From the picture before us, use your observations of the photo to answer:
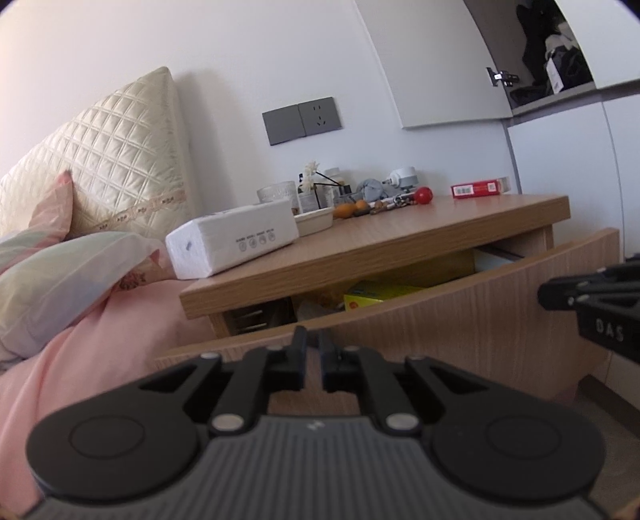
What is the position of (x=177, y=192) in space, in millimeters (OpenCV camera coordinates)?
(-286, -149, 541)

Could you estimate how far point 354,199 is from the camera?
60.3 cm

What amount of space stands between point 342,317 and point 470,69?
80.7 centimetres

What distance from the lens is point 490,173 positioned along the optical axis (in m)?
0.680

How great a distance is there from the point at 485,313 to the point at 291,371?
136mm

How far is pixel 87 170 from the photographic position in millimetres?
498

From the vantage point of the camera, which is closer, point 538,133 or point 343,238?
point 343,238

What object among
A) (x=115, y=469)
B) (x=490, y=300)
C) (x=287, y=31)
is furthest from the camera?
(x=287, y=31)

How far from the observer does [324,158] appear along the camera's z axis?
0.663 meters

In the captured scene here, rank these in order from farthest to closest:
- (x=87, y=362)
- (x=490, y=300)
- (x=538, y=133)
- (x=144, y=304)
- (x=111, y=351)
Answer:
(x=538, y=133) → (x=144, y=304) → (x=111, y=351) → (x=87, y=362) → (x=490, y=300)

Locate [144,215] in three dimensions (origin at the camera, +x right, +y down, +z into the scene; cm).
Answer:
(-35.2, -10.2, 52.2)

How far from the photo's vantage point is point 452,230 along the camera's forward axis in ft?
0.758

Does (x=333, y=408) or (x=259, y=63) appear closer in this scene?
(x=333, y=408)

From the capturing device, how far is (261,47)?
1.945 ft

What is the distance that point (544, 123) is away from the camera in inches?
19.34

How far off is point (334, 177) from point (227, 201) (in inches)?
10.06

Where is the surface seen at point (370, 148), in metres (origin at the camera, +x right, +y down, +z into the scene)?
(0.126, -0.280, 0.661)

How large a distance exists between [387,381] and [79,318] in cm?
36.8

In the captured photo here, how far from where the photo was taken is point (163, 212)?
0.530m

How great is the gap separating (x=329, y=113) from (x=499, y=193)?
0.448 m

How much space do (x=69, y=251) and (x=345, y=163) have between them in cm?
59.1

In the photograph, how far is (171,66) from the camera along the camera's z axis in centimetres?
58.5

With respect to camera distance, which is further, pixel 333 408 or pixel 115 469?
pixel 333 408
